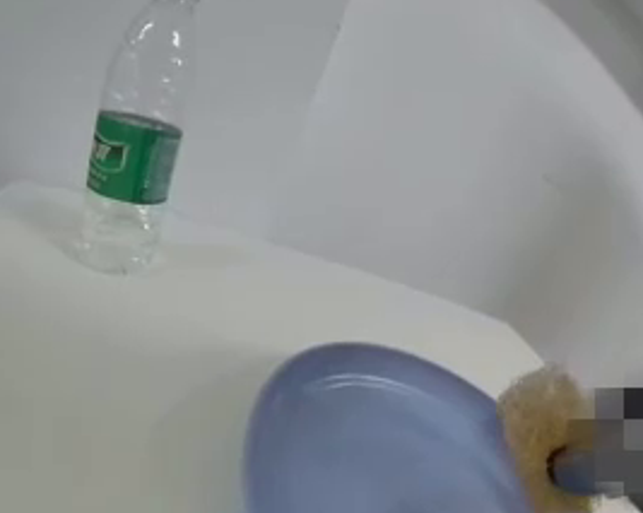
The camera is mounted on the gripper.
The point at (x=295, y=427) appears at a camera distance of 18.9 centimeters.
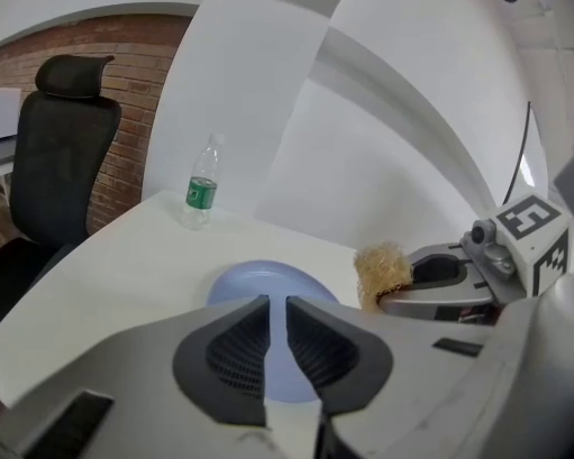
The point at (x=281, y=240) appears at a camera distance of 50.9 centimeters.
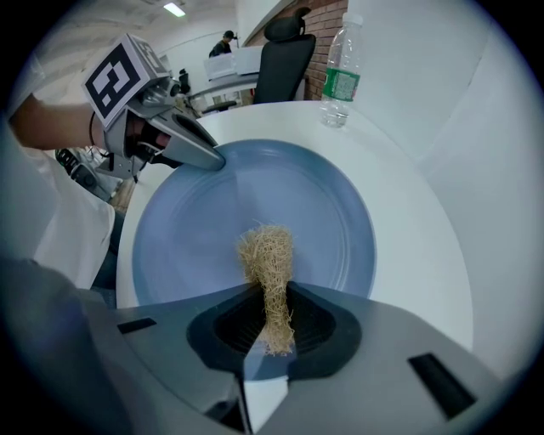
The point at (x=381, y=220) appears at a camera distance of 13.5 centimeters.
